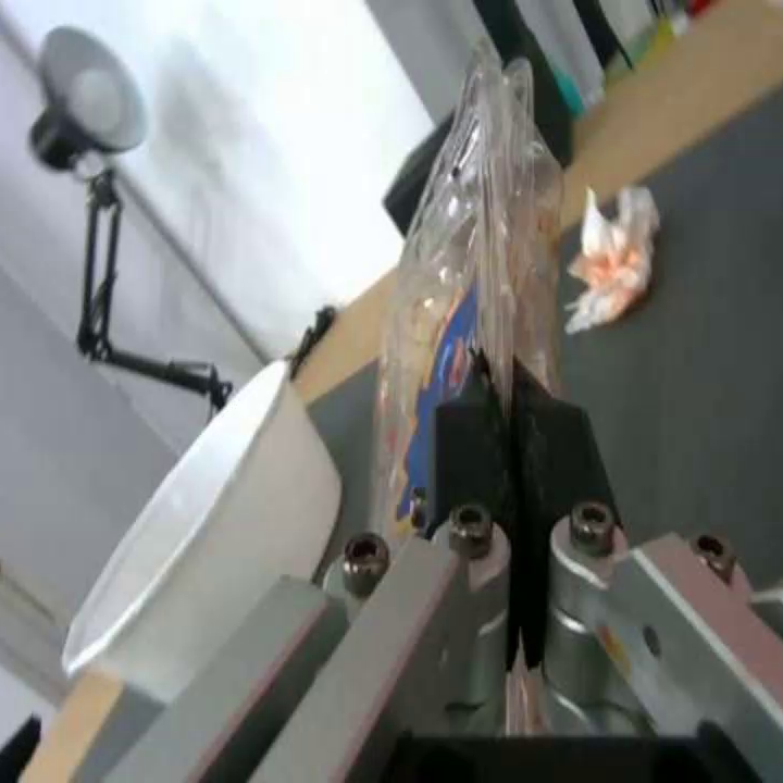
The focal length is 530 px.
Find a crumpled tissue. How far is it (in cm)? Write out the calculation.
Pixel: (612, 262)
Opposite edges: (574, 255), (653, 266)
Size in pixels = √((653 - 574)² + (266 - 255)²) = 80 px
Actual size ≈ 5.1 cm
Distance = focal length × actual size / size in pixels = 530 × 5.1 / 80 = 33.8 cm
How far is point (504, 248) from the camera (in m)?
0.153
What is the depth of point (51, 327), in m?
1.144
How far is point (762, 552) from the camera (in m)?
0.192
